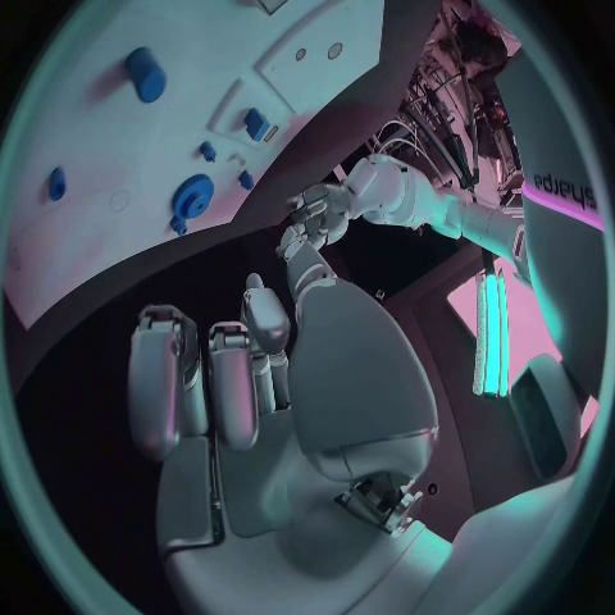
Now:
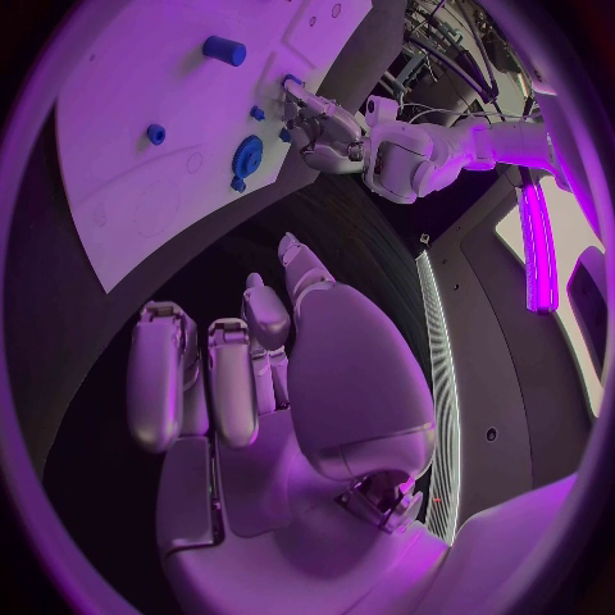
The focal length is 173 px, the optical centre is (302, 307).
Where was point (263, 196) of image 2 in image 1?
[213, 235]
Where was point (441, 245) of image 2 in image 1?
[394, 303]
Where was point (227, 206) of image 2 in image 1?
[166, 243]
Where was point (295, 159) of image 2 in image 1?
[256, 202]
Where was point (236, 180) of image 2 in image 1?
[175, 220]
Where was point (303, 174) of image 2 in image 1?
[264, 217]
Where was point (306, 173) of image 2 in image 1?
[269, 216]
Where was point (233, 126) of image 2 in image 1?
[174, 162]
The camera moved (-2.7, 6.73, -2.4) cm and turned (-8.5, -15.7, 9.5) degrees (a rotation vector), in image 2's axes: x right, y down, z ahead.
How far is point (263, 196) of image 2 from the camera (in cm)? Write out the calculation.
Same point in image 1: (213, 235)
Lens distortion: too large to triangulate
Estimated depth ≈ 40.7 cm
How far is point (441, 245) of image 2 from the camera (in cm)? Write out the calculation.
Same point in image 1: (394, 303)
Lens distortion: too large to triangulate
Estimated depth ≈ 228.6 cm
